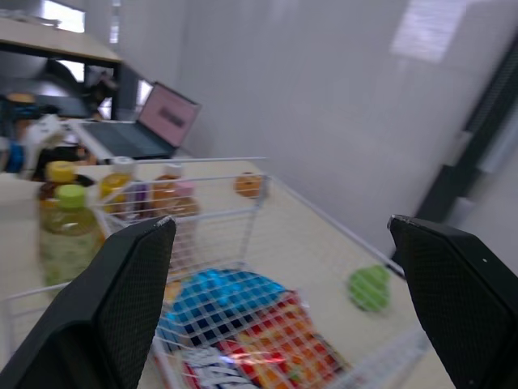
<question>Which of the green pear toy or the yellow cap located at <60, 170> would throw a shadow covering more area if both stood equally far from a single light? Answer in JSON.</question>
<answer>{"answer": "the green pear toy"}</answer>
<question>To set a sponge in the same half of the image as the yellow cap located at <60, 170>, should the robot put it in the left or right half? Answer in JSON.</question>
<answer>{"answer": "left"}</answer>
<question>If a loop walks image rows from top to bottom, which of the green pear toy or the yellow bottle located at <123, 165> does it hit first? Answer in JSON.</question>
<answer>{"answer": "the yellow bottle"}</answer>
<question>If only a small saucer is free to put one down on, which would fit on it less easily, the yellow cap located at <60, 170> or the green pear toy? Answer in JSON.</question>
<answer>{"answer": "the green pear toy"}</answer>
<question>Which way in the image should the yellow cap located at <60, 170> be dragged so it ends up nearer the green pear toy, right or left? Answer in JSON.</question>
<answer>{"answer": "right"}</answer>
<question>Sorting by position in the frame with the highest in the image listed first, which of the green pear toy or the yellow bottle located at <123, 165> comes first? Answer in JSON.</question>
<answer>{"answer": "the yellow bottle"}</answer>
